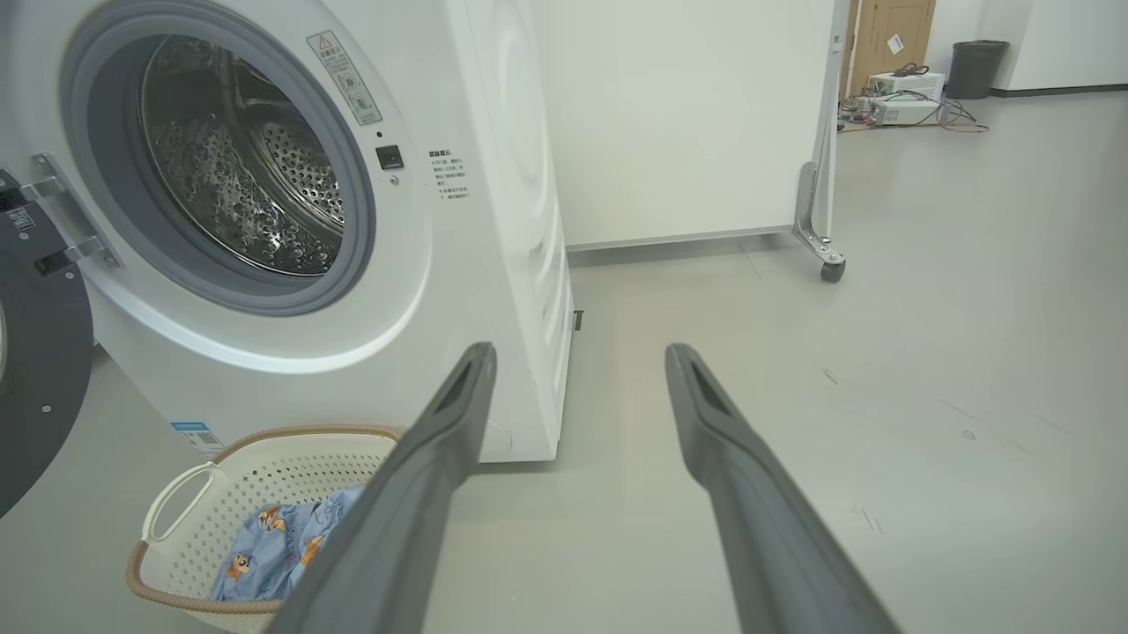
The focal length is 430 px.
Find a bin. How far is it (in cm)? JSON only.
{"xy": [976, 55], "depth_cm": 202.5}
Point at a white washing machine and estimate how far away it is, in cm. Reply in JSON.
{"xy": [287, 148], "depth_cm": 70.6}
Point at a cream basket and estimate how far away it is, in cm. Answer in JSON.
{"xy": [287, 465], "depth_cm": 60.1}
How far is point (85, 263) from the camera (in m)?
0.481
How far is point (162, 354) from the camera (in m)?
0.547
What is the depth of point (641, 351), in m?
0.847
